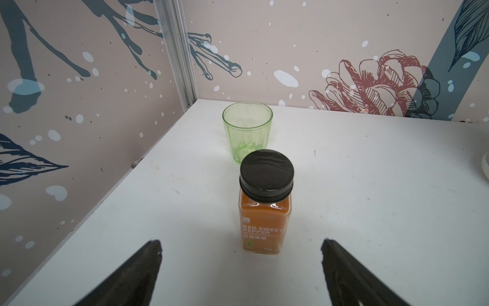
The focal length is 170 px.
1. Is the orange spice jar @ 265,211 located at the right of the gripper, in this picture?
Yep
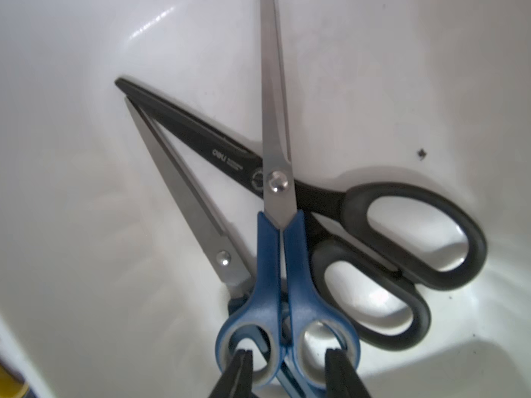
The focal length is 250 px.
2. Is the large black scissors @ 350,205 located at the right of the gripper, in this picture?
Yep
